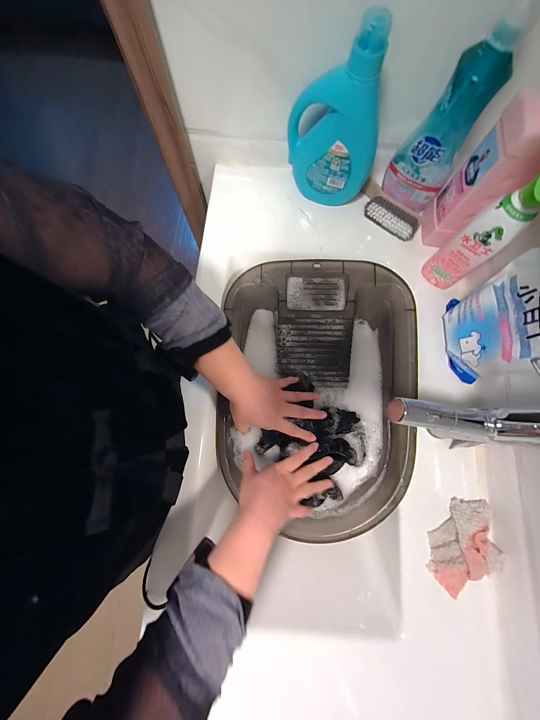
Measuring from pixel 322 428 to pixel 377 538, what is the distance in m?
0.233

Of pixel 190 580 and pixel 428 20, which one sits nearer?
pixel 190 580

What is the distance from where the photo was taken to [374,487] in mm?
430

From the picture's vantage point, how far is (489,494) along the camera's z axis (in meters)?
0.400

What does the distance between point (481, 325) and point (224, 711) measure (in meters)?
0.759

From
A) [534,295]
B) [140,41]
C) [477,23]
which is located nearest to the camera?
[534,295]

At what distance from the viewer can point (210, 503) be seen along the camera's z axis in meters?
0.428

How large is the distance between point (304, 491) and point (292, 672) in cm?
38.4

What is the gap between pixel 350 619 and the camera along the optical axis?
14.58 inches

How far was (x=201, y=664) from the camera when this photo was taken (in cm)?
21.8

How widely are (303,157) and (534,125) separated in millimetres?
310

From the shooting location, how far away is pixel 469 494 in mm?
395

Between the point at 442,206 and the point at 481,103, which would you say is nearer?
the point at 481,103

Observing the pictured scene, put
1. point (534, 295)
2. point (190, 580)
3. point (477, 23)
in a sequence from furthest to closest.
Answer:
point (477, 23)
point (534, 295)
point (190, 580)

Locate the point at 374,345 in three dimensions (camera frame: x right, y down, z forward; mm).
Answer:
(207, -28, 498)

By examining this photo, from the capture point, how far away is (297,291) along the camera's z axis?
0.459m

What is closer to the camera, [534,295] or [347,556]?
[534,295]

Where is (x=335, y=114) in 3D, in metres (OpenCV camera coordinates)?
(0.100, -0.378, 0.387)

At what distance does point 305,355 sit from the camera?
1.546ft

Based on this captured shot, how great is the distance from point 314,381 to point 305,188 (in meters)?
0.379

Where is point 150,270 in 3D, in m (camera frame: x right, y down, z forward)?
(-0.123, -0.092, 0.258)

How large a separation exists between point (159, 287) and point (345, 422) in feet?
1.254

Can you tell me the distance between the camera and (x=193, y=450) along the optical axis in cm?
39.1
